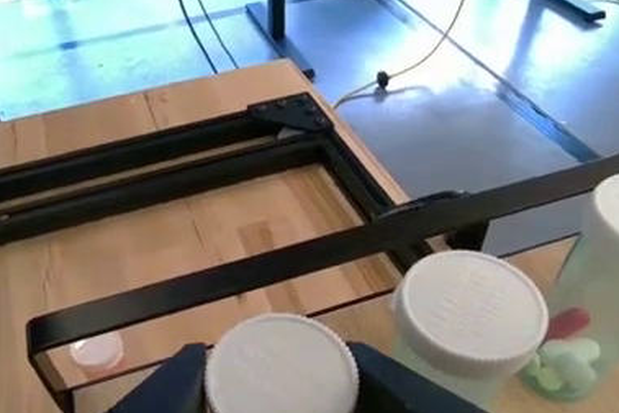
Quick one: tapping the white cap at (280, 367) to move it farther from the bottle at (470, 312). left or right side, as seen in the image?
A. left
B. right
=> B
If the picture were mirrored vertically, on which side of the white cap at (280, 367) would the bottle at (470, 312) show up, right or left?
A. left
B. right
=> B
